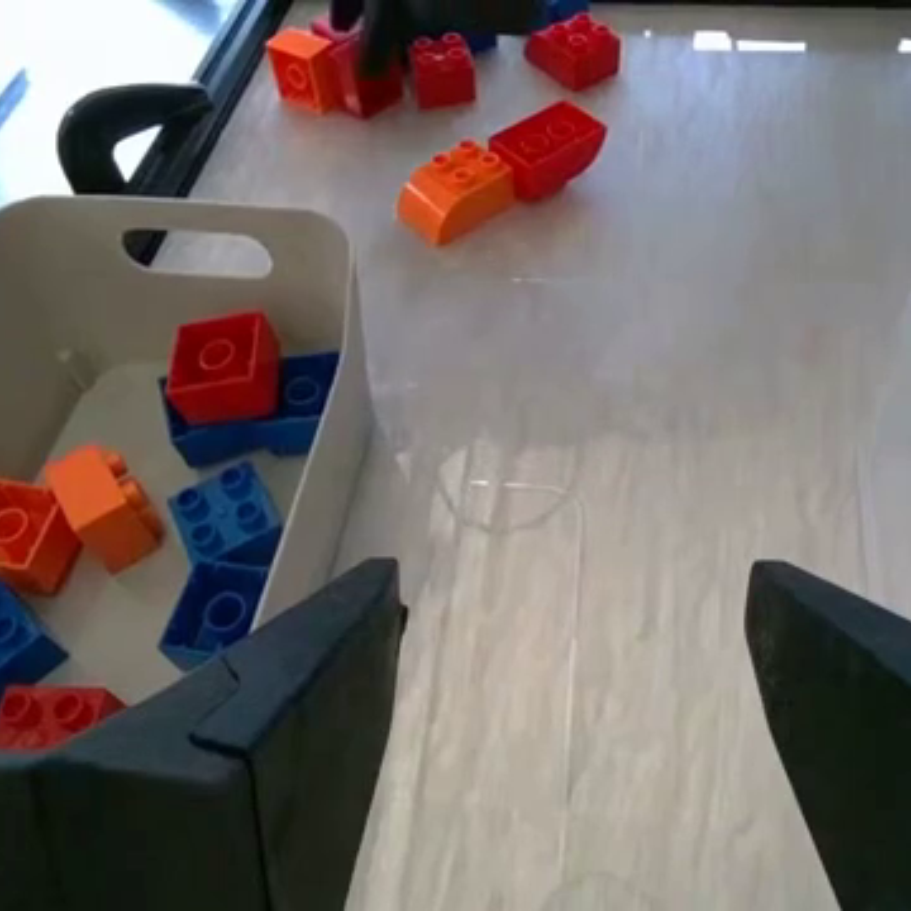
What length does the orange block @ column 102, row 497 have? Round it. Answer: around 4 cm
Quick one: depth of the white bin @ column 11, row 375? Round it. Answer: around 30 cm
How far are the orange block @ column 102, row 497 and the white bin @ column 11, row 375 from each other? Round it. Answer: around 7 cm
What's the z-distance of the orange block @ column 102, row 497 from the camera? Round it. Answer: around 27 cm
